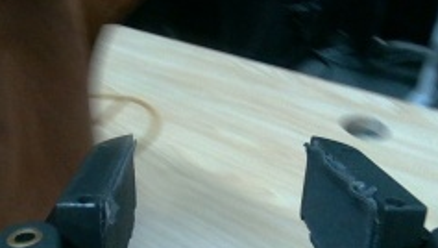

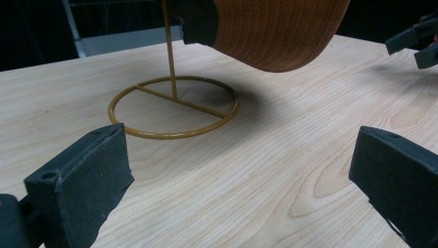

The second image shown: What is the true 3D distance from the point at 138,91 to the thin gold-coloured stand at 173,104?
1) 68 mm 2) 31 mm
1
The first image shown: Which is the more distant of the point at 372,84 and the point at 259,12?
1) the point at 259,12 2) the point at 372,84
2
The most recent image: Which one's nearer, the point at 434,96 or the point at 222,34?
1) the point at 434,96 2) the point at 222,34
2
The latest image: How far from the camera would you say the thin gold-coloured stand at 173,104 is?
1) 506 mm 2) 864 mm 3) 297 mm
3
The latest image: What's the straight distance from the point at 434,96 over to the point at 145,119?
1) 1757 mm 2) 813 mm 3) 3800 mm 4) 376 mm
4
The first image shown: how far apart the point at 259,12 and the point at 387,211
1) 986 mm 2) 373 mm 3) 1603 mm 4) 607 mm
3
